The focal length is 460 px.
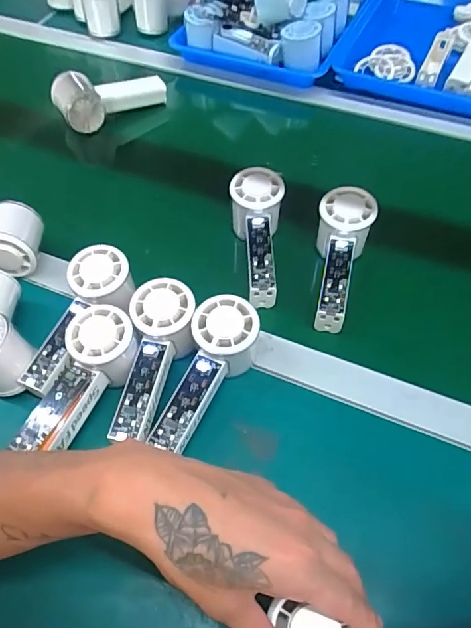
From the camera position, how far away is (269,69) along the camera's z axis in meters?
0.74

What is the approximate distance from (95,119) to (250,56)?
0.25 m

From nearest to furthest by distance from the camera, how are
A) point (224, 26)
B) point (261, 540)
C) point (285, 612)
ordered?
point (261, 540), point (285, 612), point (224, 26)

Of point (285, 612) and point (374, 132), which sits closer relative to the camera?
point (285, 612)

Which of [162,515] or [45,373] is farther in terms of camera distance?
[45,373]

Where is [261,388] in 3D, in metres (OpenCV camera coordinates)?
(0.023, 0.070, 0.418)

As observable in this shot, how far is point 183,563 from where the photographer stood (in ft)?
0.68

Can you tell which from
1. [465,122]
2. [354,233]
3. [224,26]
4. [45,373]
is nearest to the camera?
[45,373]

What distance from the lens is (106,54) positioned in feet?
2.77

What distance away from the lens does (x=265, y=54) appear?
2.458ft

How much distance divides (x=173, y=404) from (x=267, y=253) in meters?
0.20

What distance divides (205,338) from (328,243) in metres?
0.19

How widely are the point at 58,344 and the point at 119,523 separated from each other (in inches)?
9.40

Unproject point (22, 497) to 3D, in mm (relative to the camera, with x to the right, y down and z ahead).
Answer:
(-116, 100, 234)

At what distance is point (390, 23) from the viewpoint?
89.7cm

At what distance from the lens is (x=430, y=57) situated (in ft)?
2.50

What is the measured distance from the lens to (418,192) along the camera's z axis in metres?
0.74

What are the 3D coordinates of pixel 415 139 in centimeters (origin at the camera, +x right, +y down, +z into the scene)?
(25.3, -23.8, 70.0)

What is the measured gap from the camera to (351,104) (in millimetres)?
723

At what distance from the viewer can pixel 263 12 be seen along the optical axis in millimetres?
756

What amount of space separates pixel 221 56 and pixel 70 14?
1.086 ft

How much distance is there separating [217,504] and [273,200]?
356mm

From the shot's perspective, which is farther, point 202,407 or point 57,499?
point 202,407
